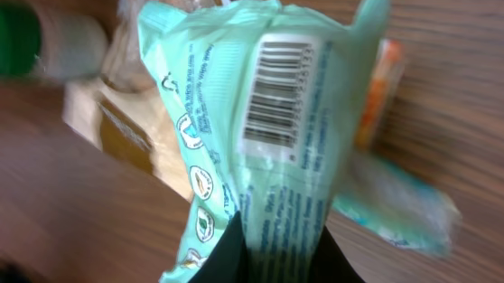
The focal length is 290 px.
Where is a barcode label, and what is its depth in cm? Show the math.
Pixel: (285, 61)
Endpoints: (266, 156), (291, 35)
Apparent size = sqrt((291 - 266)^2 + (156 - 35)^2) = 124 px
Actual size ≈ 3.0 cm
Depth = focal length * actual size / apparent size = 290 * 3.0 / 124 = 7.0 cm
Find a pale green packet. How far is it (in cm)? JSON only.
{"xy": [259, 67], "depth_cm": 7.2}
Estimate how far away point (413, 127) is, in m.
0.191
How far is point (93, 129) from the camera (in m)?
0.267
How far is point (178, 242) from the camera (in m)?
0.277
